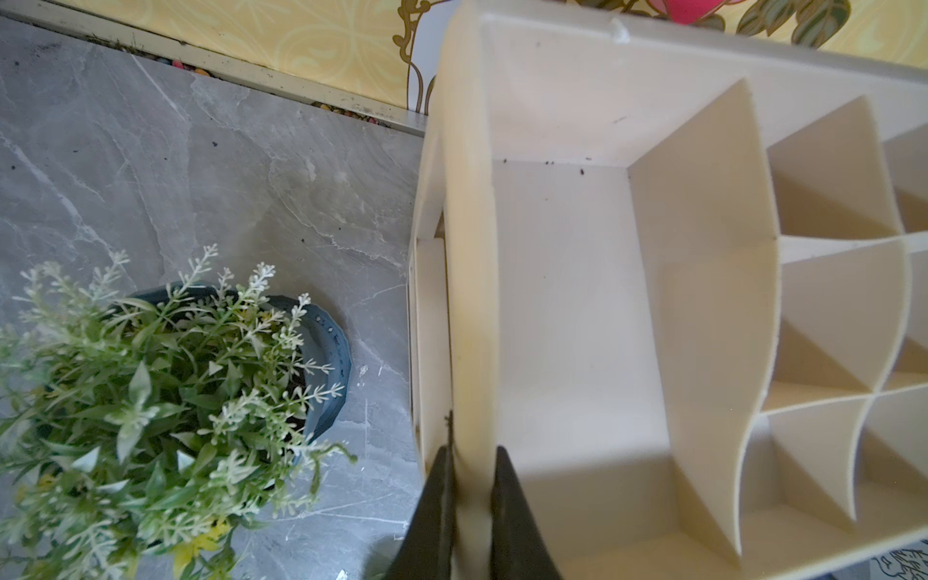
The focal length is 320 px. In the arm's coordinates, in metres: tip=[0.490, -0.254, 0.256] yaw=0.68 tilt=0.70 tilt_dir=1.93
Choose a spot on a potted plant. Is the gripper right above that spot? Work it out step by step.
Potted plant: pixel (152, 440)
Going straight down, the gripper lands at: (467, 464)
Error right in the picture ≈ -0.121 m
Error up in the picture ≈ -0.005 m, ignoring height (the point only appears above the landing spot because of the viewpoint)
Picture right, in the arm's axes = (cos(yaw), sin(yaw)) = (cos(0.68), sin(0.68)) = (0.778, 0.629)
Picture up, in the arm's axes = (-sin(yaw), cos(yaw)) = (-0.629, 0.778)
Move = error right * picture right + error up * picture up = -0.121 * (0.778, 0.629) + (-0.005) * (-0.629, 0.778) = (-0.091, -0.080) m
Goal = tip + move = (0.490, -0.254) + (-0.091, -0.080) = (0.399, -0.334) m
Distance to move = sqrt((-0.091)^2 + (-0.080)^2) = 0.121 m
Lined up (within 0.02 m)? 0.121 >= 0.02, so no
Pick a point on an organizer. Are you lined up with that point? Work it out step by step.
Organizer: pixel (771, 208)
Going straight down, the gripper lands at: (467, 464)
Error right in the picture ≈ 0.092 m
Error up in the picture ≈ 0.072 m
Picture right, in the arm's axes = (cos(yaw), sin(yaw)) = (cos(0.68), sin(0.68)) = (0.778, 0.629)
Picture up, in the arm's axes = (-sin(yaw), cos(yaw)) = (-0.629, 0.778)
Move = error right * picture right + error up * picture up = 0.092 * (0.778, 0.629) + 0.072 * (-0.629, 0.778) = (0.026, 0.114) m
Goal = tip + move = (0.490, -0.254) + (0.026, 0.114) = (0.516, -0.140) m
Distance to move = sqrt(0.026^2 + 0.114^2) = 0.117 m
Lined up (within 0.02 m)? 0.117 >= 0.02, so no
